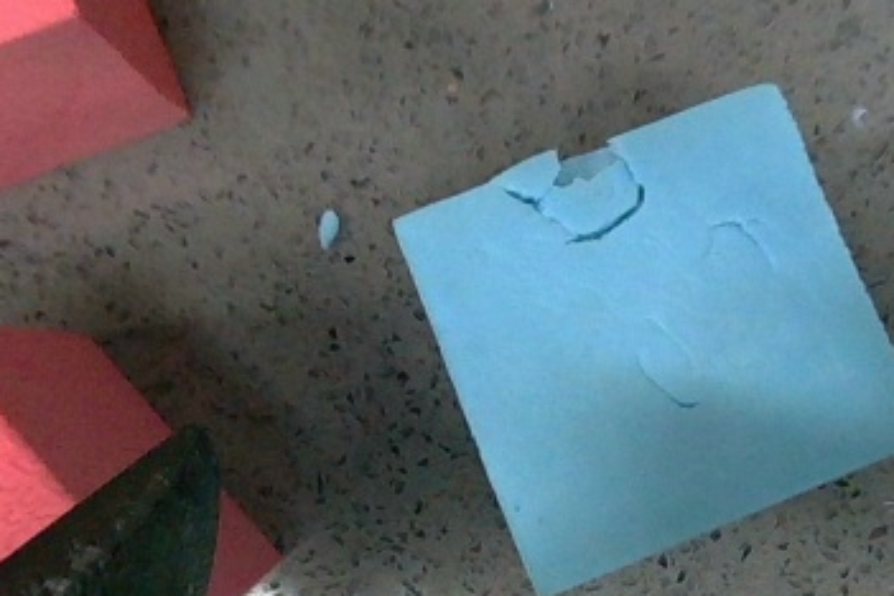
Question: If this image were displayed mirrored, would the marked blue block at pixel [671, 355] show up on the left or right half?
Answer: Left.

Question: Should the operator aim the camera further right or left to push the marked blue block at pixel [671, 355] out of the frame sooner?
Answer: Left.

